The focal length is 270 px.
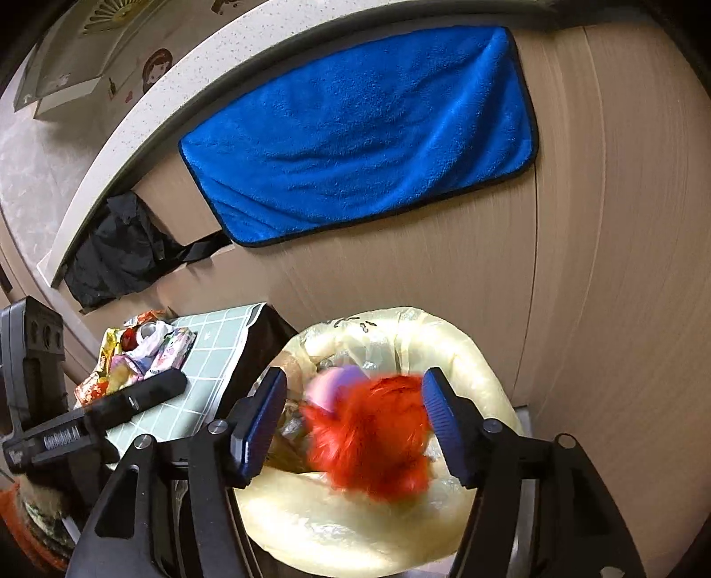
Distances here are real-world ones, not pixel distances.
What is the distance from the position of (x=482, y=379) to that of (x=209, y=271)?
378 mm

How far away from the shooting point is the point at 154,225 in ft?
1.06

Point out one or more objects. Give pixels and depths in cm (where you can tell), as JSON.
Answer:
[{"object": "blue towel", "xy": [360, 134], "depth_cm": 21.4}, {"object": "bin", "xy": [356, 511], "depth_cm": 13.7}, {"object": "crumpled red wrapper", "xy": [373, 440]}, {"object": "green grid mat", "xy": [209, 369], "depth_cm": 31.5}]

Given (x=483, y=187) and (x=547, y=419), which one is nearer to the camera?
(x=483, y=187)

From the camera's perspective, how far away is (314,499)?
0.470 ft

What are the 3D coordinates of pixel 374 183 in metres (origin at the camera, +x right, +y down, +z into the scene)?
(0.020, -0.113, 0.246)

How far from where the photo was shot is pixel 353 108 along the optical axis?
0.20 m

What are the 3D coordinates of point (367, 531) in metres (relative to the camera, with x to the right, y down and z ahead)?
(0.009, 0.144, 0.127)

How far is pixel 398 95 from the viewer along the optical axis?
0.18 metres

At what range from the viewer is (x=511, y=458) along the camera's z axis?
0.06 meters

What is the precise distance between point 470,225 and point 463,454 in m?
0.25

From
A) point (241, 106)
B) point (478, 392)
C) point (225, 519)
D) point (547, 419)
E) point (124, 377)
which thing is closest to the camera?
point (225, 519)

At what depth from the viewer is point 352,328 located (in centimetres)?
27.9

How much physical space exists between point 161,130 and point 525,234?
43.9 cm

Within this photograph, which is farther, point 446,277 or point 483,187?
point 446,277

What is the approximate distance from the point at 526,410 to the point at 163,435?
671 mm

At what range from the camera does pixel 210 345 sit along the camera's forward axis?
353 millimetres

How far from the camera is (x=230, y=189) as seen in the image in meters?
0.27
